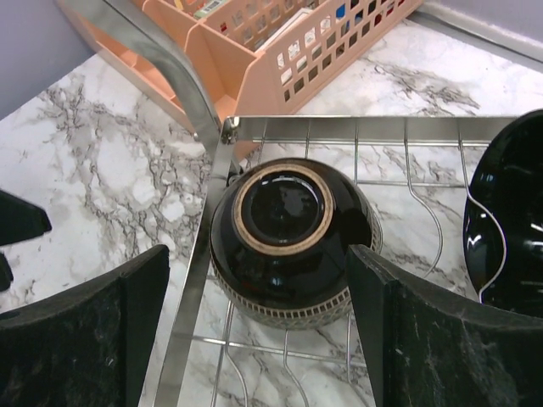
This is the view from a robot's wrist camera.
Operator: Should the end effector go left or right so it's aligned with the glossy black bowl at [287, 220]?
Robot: right
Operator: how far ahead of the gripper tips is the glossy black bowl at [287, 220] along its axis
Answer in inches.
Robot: about 0.9 in
